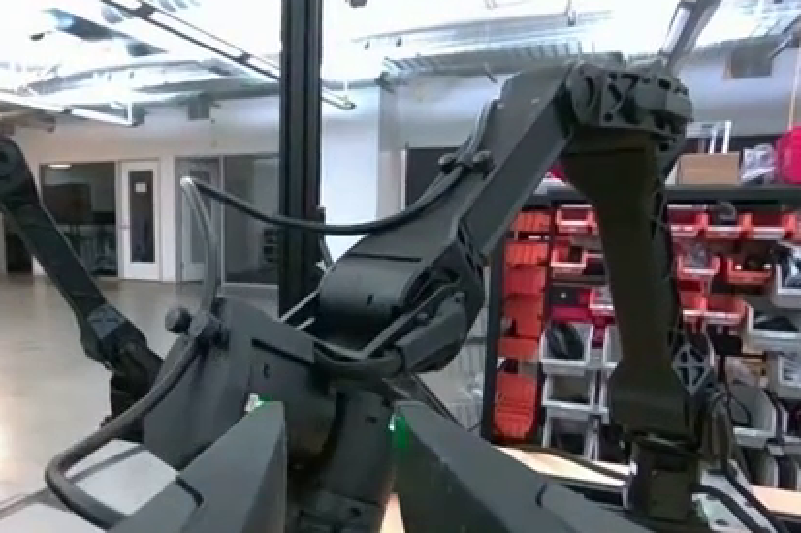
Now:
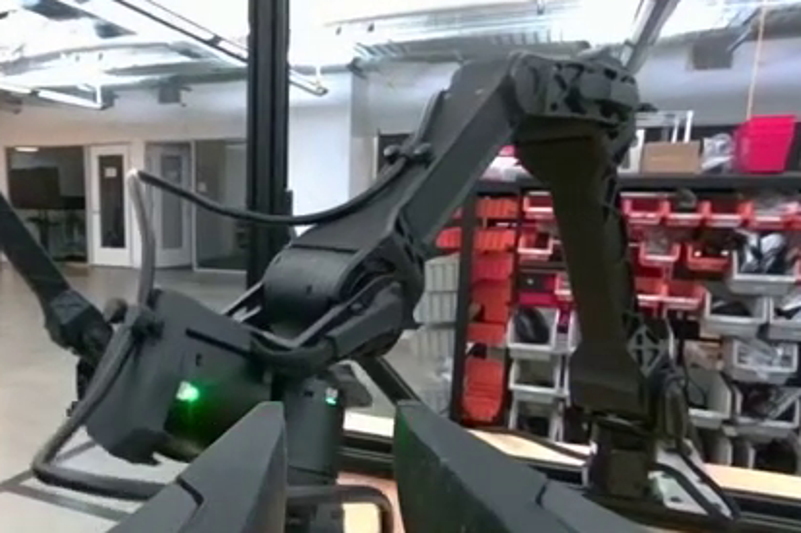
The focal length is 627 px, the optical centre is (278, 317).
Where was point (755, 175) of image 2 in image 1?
[799, 186]
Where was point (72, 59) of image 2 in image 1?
[104, 78]
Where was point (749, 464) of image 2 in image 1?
[797, 486]
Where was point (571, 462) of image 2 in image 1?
[608, 482]
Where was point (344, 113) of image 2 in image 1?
[372, 127]
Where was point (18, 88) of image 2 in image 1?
[52, 106]
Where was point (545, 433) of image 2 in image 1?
[580, 451]
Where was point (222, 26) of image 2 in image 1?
[251, 43]
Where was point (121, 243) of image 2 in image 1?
[150, 257]
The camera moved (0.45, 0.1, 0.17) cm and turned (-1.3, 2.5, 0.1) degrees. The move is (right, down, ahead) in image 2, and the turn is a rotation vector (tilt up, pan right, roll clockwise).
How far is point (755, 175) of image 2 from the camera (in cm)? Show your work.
Same point in image 1: (799, 186)
Lens distortion: small
With the camera's turn undone = (799, 186) rotated by (1.3, -2.5, -0.1) degrees = (756, 175)
Parallax in x = 756 − 755 = 1 px, too small to triangulate
Estimated depth ≈ 176.2 cm
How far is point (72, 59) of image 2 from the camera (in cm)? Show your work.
Same point in image 1: (104, 78)
Lens distortion: small
With the camera's turn undone = (104, 78) rotated by (1.3, -2.5, -0.1) degrees = (72, 59)
Parallax in x = 72 − 72 = 0 px, too small to triangulate
Estimated depth ≈ 537.0 cm
